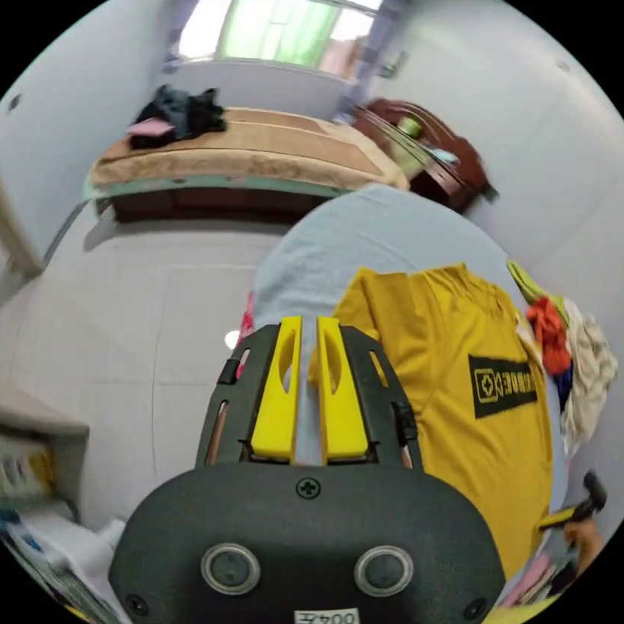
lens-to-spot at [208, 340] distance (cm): 96.7
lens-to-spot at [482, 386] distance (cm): 27.1
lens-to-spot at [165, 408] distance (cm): 74.8
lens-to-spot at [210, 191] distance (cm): 118.5
